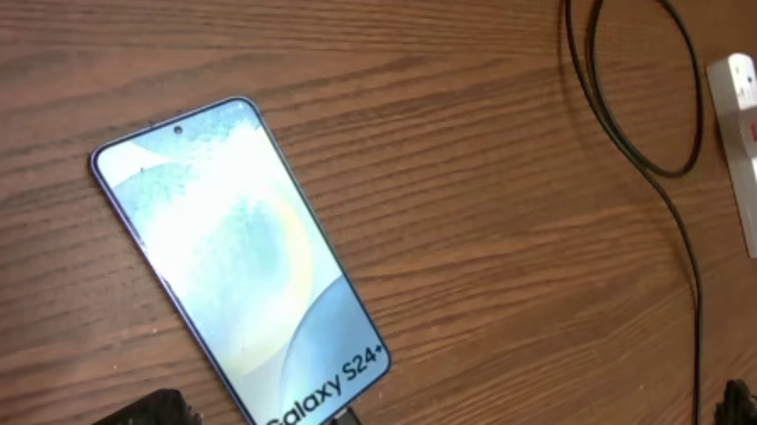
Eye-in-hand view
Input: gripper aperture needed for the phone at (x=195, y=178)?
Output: roughly 72 millimeters
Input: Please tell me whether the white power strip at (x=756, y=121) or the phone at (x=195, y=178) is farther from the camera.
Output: The white power strip is the more distant one.
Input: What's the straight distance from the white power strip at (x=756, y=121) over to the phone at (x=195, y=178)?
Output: 490 millimeters or so.
